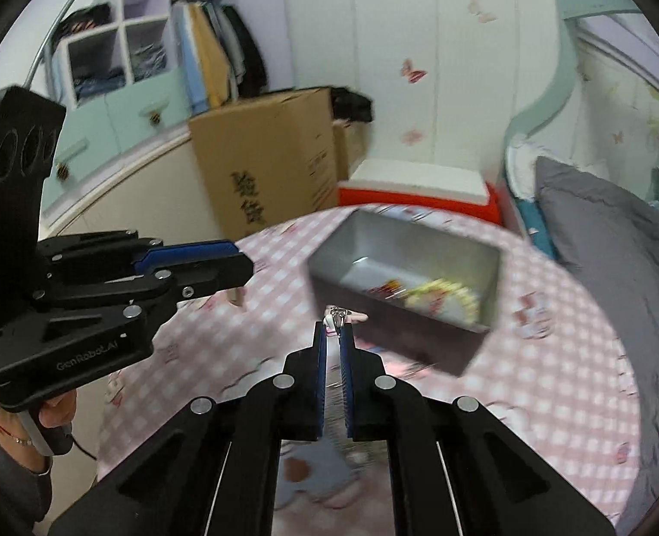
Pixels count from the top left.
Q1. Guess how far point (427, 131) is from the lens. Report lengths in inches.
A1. 45.2 inches

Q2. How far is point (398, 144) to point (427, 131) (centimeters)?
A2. 17.1 centimeters

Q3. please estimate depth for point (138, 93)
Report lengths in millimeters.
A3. 613 millimeters

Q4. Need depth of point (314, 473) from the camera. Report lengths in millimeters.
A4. 141 millimeters

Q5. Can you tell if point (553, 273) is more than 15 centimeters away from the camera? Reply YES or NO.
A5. YES

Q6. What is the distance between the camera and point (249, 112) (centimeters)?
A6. 66.4 centimeters

